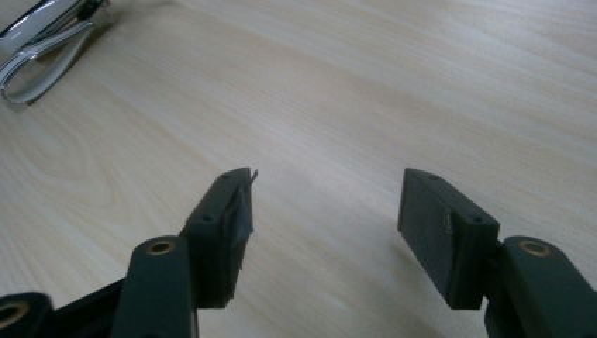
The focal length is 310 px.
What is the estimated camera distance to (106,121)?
7.20 inches

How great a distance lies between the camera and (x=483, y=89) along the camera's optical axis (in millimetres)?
145

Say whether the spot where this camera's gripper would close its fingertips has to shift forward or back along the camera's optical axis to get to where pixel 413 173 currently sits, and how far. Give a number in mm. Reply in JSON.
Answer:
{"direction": "back", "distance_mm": 18}

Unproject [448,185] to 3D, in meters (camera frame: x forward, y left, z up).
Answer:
(0.086, -0.042, -0.005)

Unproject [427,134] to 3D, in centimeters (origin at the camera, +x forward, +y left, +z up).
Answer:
(14.0, -5.9, 1.6)

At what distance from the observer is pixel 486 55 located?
152 mm

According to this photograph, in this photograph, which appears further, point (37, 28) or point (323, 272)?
point (37, 28)

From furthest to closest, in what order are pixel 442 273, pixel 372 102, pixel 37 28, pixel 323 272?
1. pixel 37 28
2. pixel 372 102
3. pixel 323 272
4. pixel 442 273

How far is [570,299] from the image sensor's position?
0.053 metres

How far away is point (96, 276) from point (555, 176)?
0.203m

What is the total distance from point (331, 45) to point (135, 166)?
0.418 feet

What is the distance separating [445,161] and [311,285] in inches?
3.07

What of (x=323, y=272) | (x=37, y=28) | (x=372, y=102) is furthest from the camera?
(x=37, y=28)

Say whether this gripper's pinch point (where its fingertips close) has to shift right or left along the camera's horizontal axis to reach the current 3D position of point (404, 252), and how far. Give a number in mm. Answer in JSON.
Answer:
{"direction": "right", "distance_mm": 33}

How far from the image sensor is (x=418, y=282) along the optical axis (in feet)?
0.379

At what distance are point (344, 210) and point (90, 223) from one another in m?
0.127

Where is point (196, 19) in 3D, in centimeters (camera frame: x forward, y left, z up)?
(20.9, 7.0, 10.3)

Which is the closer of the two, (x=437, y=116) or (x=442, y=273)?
(x=442, y=273)

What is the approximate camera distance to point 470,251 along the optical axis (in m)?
0.070

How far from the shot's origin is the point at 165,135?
16.9cm

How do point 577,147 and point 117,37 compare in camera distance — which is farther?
point 117,37

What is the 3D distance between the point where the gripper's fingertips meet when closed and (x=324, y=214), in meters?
0.025

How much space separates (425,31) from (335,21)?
51 millimetres

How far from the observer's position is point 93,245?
0.148 m

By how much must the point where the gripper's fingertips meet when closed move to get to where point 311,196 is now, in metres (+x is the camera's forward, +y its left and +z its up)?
(0.026, 0.003, -0.006)

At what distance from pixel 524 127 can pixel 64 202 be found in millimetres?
229

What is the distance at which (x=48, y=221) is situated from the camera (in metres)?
0.159
